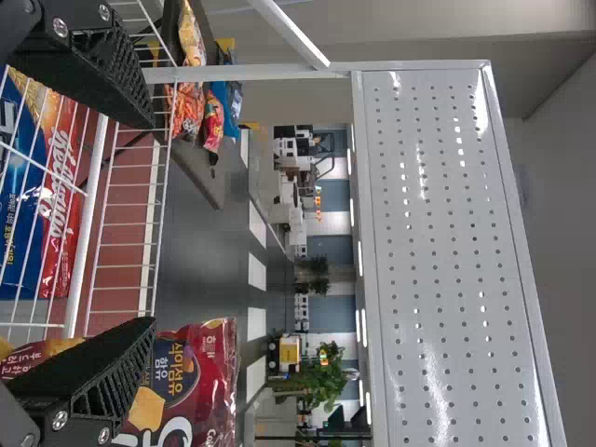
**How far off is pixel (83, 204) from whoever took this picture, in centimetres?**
About 46.2cm.

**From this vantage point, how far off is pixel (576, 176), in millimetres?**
2019mm from the camera.

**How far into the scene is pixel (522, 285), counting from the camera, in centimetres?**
I'd estimate 40.9cm.

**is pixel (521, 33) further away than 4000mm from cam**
No

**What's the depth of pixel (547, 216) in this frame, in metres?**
Approximately 2.262m.

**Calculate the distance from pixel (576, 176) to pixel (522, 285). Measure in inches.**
roughly 82.0in

